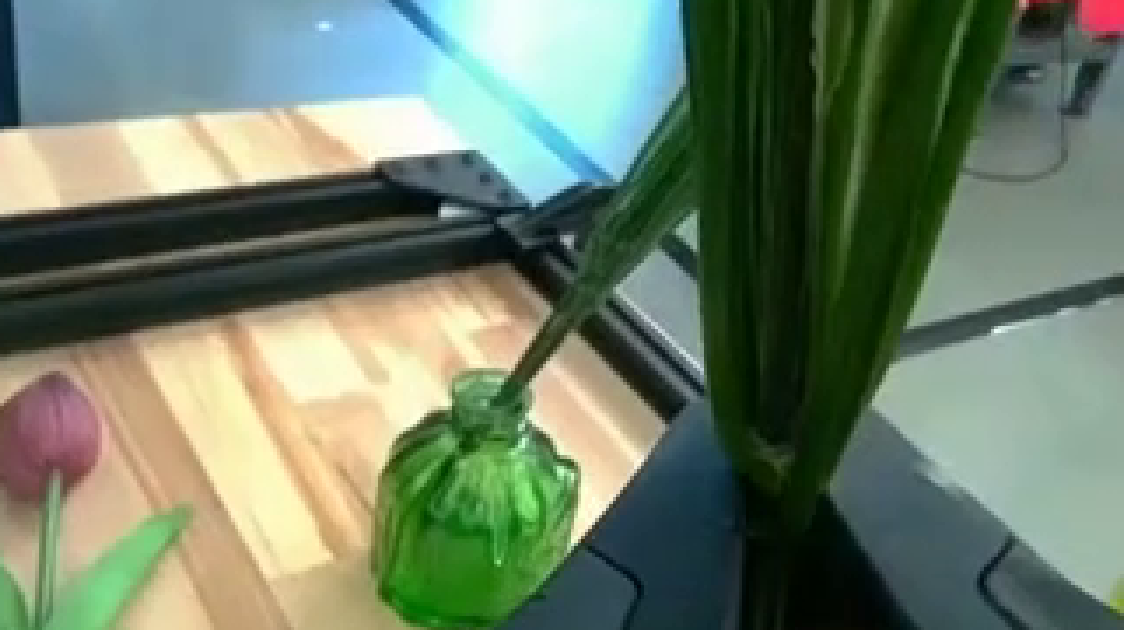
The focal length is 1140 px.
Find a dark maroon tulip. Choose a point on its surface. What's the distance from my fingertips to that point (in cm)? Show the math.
Where the fingertips would meet: pixel (776, 457), depth ~ 10.9 cm
Dark maroon tulip: pixel (40, 446), depth ~ 38.0 cm
Forward = object depth - fingertip depth = 38.0 - 10.9 = 27.1 cm
Right of the fingertips ~ -22.1 cm
Down from the fingertips ~ 4.3 cm
Straight-line distance = sqrt(forward**2 + right**2 + down**2) = sqrt(27.1**2 + (-22.1)**2 + 4.3**2) = 35.2 cm
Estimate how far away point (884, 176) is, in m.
0.080
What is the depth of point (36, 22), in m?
2.525
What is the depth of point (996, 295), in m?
2.427
